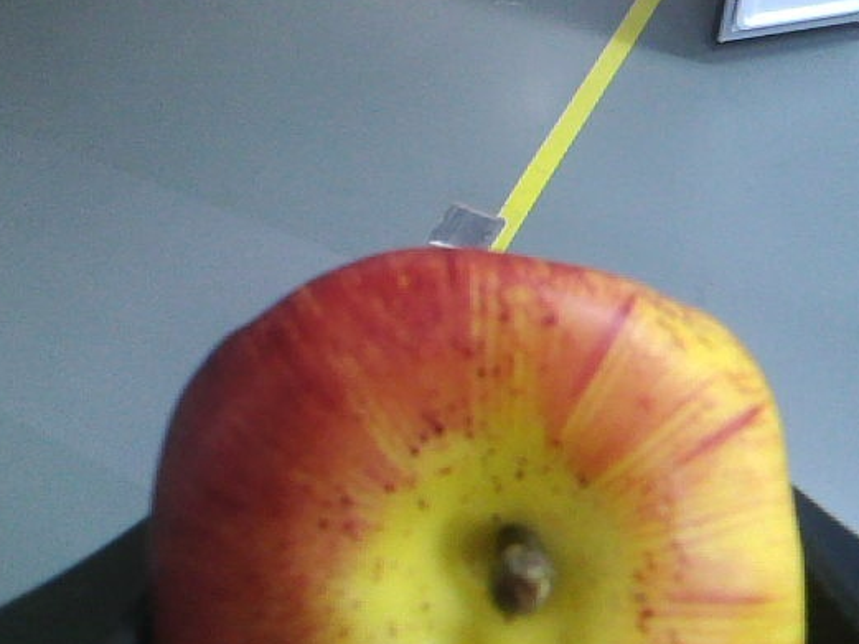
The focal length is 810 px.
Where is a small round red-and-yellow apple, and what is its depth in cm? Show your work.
Position in the image: (470, 483)
Edges: (157, 483), (788, 483)
Span in pixels = 788 - 157 = 631 px
True span ≈ 7.0 cm
Distance from the camera = focal length · true span / span in pixels = 810 · 7.0 / 631 = 9.0 cm
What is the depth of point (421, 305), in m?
0.089
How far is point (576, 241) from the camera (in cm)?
153.2
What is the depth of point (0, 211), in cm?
168.1
